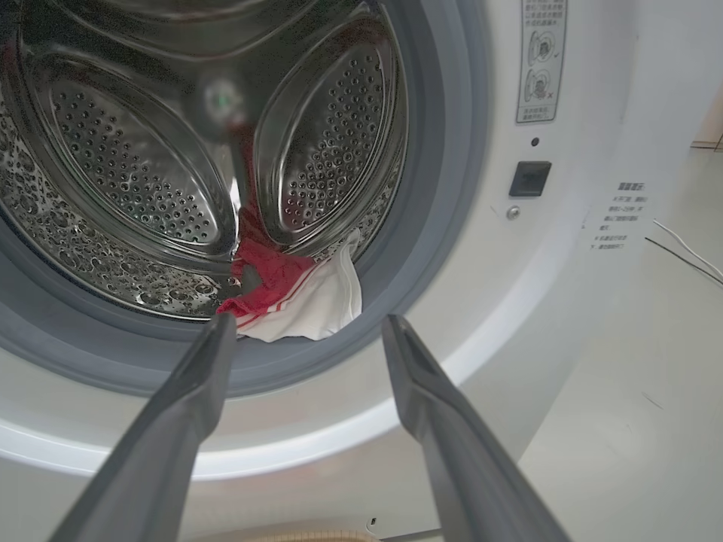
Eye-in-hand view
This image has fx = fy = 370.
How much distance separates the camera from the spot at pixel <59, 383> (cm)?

roughly 23.8 cm

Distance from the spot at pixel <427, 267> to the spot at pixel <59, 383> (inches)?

roughly 11.0 in

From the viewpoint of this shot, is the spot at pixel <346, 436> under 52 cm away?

yes

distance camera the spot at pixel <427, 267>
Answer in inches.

roughly 10.4 in

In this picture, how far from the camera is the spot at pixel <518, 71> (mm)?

roughly 204 mm

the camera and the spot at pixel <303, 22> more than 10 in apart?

yes

